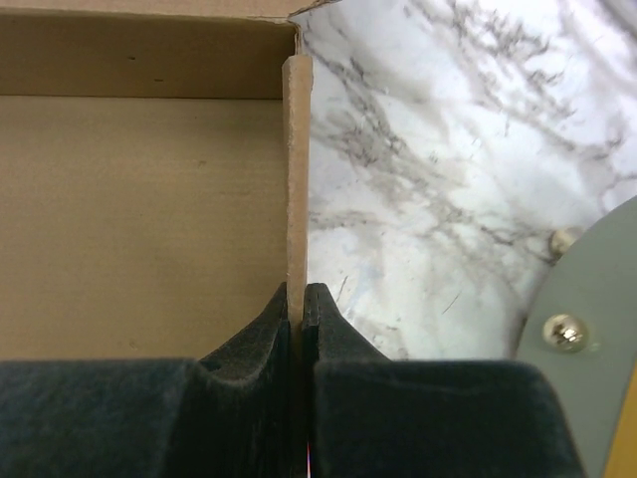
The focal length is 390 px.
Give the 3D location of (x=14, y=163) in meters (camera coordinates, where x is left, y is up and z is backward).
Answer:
(0.123, 0.031, -0.156)

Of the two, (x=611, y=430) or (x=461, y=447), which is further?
(x=611, y=430)

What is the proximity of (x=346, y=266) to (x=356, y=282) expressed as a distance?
0.49 inches

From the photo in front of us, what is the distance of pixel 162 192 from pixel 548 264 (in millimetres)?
283

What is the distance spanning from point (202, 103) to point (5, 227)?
0.308 feet

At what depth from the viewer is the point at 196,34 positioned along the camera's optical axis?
0.364 feet

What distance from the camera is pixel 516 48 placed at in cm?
30.4

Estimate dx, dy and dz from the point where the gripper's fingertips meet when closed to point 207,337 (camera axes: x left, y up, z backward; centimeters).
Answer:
(4.1, -2.2, -1.6)

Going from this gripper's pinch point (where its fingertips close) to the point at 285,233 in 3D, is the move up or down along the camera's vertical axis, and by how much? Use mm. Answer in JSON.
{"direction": "up", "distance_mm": 21}

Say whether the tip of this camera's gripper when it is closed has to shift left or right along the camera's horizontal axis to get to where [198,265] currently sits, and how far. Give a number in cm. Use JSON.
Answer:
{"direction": "left", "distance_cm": 4.4}

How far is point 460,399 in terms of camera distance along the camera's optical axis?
0.105 feet

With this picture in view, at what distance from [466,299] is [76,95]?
0.258m

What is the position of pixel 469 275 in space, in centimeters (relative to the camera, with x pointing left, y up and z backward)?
(-10.7, -2.5, -28.1)

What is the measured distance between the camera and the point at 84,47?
11.7cm

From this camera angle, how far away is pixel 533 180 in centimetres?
30.2

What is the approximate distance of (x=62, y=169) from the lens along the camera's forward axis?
0.517 ft

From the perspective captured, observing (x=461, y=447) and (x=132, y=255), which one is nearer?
(x=461, y=447)

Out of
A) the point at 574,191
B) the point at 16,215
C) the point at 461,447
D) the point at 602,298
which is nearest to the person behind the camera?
the point at 461,447

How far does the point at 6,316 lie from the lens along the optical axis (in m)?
0.158

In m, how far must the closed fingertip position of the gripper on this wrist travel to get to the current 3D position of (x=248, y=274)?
0.029

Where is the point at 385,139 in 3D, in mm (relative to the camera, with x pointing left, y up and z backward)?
(-45, 69, -268)

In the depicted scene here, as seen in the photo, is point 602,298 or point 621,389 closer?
point 621,389

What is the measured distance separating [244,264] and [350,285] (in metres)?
0.106

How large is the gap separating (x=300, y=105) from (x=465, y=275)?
21.7 cm

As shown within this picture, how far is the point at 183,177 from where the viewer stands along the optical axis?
162 millimetres

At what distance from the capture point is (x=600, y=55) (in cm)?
33.0

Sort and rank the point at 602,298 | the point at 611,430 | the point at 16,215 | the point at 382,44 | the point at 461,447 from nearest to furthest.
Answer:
1. the point at 461,447
2. the point at 16,215
3. the point at 611,430
4. the point at 602,298
5. the point at 382,44
